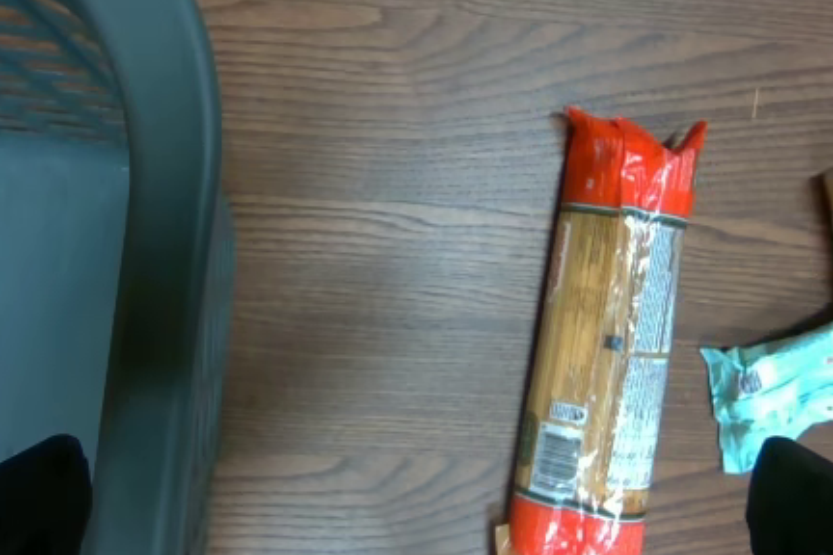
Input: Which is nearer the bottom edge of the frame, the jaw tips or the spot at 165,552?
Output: The spot at 165,552 is nearer the bottom of the frame than the jaw tips.
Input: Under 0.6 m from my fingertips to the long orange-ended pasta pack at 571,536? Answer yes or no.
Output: Yes
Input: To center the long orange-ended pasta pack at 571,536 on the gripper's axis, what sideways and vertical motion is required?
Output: The gripper should go 9.9 cm right and 25.0 cm down.
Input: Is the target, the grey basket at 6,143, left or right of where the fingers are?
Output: My answer: left.
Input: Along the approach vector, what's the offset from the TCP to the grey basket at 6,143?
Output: About 27.9 cm, forward only.
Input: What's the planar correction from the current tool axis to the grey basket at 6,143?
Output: The in-plane displacement from the gripper axis to the grey basket at 6,143 amounts to 23.3 cm left and 3.0 cm down.
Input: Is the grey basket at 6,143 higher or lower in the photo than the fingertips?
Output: The grey basket at 6,143 is higher in the photo.
